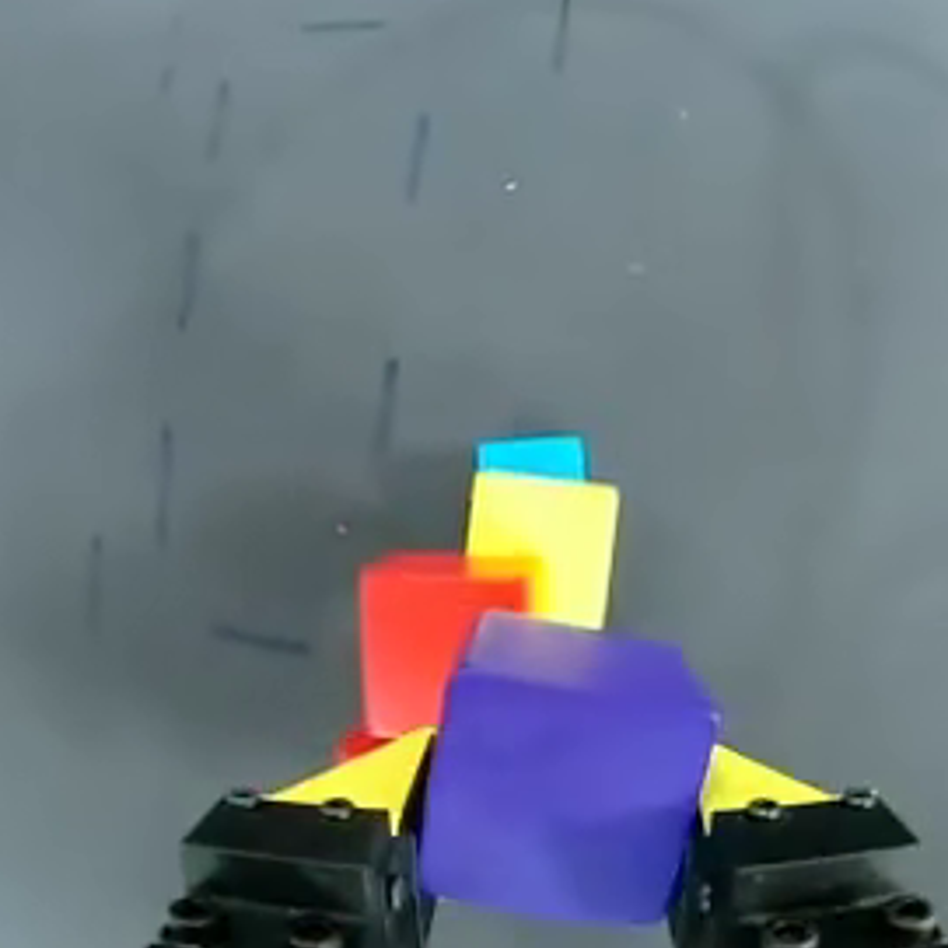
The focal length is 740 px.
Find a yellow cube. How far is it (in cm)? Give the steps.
Location: (533, 522)
Edge pixels: (466, 541), (609, 557)
Size in the image = √((609 - 466)² + (557 - 541)²) = 144 px
Physical size ≈ 3.0 cm
Depth = focal length × physical size / size in the image = 740 × 3.0 / 144 = 15.4 cm
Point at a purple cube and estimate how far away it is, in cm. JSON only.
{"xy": [578, 732], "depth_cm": 7.6}
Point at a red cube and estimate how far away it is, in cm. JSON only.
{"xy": [425, 603], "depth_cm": 12.3}
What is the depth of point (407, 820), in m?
0.08
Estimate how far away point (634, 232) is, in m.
0.24
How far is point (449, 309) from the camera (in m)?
0.24
